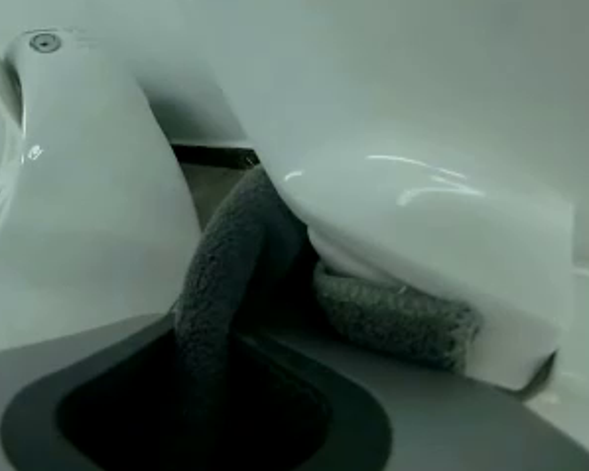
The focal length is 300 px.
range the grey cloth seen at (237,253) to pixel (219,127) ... 70.4 cm.
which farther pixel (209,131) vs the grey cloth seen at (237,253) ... Pixel (209,131).
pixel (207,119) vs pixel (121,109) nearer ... Pixel (121,109).
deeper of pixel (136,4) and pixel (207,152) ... Pixel (207,152).
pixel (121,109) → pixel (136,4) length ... 30.0 cm.
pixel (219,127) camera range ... 71.8 cm.
